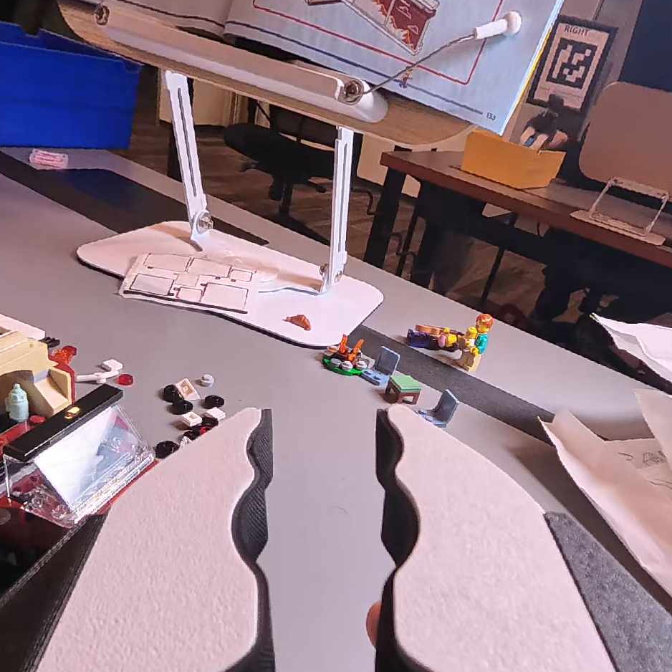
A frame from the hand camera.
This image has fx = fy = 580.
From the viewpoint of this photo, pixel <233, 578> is 7.6 cm away.
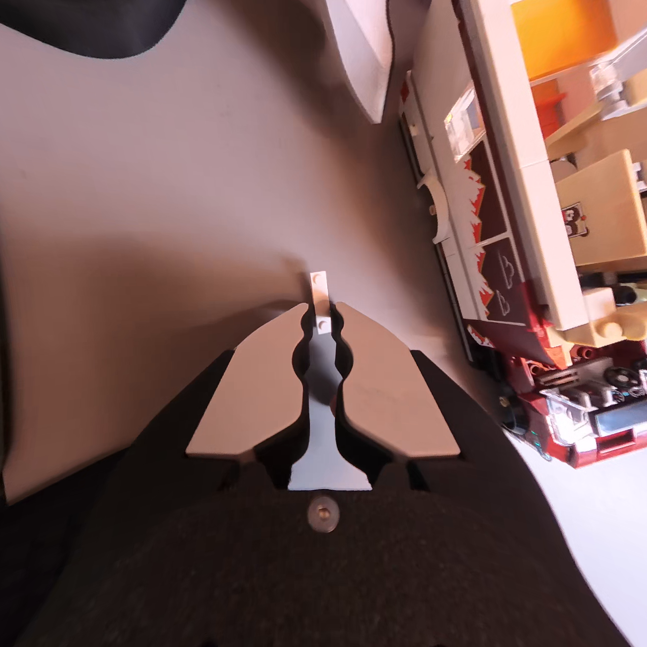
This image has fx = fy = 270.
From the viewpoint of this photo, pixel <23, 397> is 15.2 cm away.
